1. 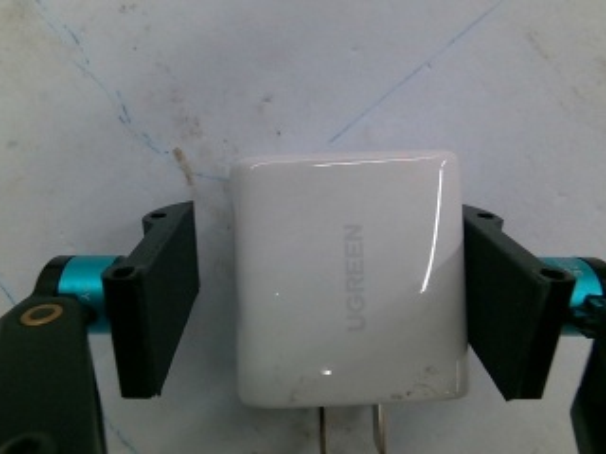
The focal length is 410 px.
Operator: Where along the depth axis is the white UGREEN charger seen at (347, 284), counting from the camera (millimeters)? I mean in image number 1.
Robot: approx. 84 mm
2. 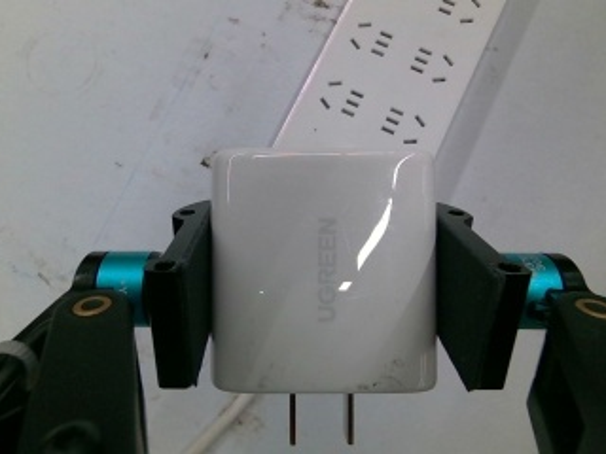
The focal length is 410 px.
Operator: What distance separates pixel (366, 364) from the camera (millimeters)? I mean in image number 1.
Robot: approx. 84 mm
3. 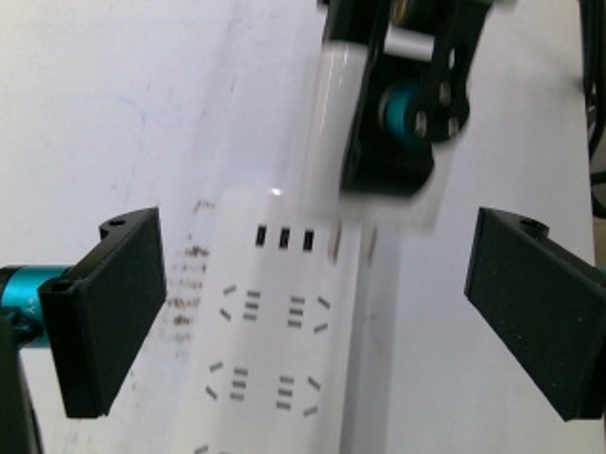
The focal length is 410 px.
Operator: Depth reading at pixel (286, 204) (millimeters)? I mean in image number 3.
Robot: approx. 244 mm
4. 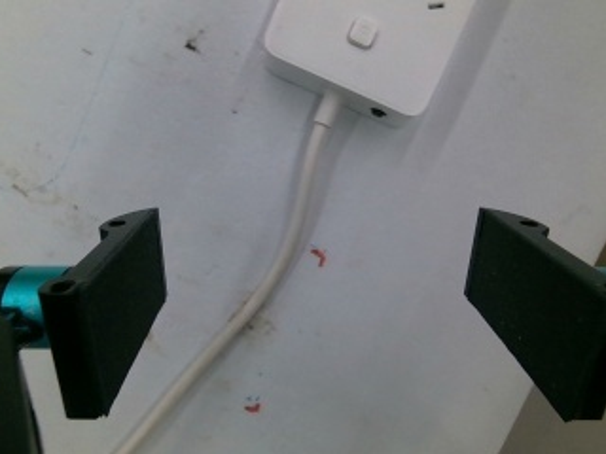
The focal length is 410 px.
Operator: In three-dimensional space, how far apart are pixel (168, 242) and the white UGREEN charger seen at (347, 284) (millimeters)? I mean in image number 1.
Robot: approx. 36 mm
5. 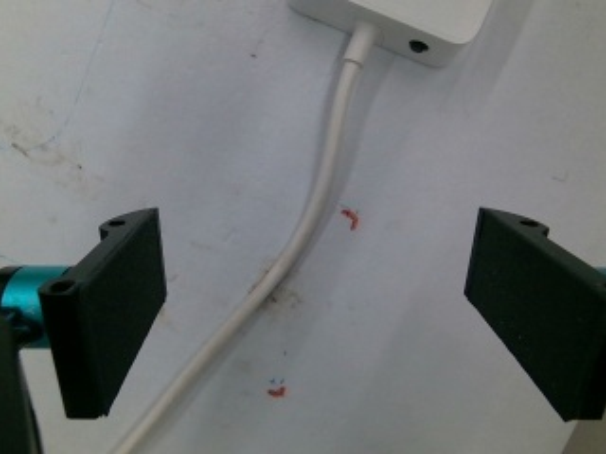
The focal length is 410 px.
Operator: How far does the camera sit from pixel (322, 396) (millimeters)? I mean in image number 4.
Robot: approx. 242 mm
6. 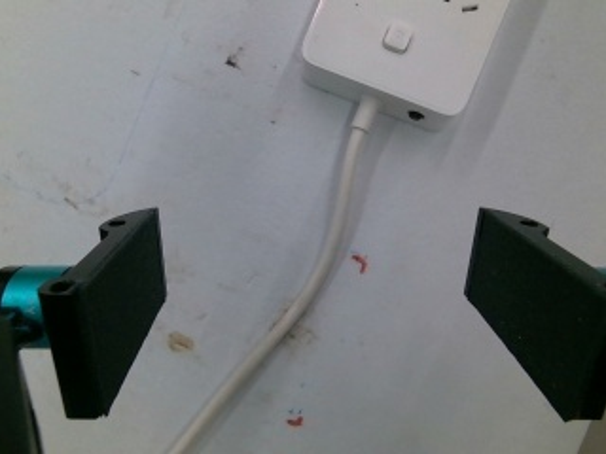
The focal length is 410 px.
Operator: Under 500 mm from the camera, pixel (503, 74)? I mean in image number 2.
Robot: yes
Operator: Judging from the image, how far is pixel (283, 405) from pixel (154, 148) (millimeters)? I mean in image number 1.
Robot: approx. 70 mm
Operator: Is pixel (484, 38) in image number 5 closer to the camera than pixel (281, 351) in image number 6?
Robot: yes
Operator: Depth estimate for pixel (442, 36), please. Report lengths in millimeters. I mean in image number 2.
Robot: approx. 250 mm
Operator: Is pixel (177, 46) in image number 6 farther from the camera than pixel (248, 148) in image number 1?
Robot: yes
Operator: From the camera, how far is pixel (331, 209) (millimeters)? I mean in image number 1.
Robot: approx. 84 mm
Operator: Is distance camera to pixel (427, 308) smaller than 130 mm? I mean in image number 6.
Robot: no
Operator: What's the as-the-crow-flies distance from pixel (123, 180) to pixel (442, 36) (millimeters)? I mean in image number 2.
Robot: approx. 218 mm
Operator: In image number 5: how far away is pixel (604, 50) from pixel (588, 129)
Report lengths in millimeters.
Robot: approx. 38 mm
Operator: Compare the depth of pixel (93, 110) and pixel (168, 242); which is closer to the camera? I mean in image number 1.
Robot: pixel (168, 242)
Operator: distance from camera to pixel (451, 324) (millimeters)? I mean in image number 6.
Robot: approx. 231 mm
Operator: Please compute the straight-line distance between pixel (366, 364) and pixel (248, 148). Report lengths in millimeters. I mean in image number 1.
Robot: approx. 60 mm
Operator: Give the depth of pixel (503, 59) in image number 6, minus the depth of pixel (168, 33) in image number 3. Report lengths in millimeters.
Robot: -99 mm
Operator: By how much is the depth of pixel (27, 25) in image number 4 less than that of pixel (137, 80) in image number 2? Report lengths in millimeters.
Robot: 56 mm
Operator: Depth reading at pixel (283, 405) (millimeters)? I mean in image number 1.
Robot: approx. 83 mm
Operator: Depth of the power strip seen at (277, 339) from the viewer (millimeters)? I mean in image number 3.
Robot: approx. 222 mm
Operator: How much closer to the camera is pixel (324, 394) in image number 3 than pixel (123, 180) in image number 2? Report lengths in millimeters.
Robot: 51 mm
